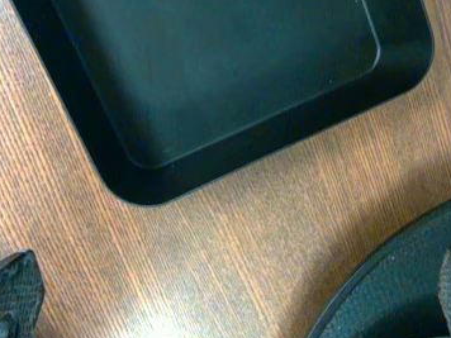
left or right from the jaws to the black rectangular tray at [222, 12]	Left.
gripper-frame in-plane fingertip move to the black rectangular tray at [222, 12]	Left 13 mm, up 27 mm.
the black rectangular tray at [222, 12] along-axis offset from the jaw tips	172 mm.
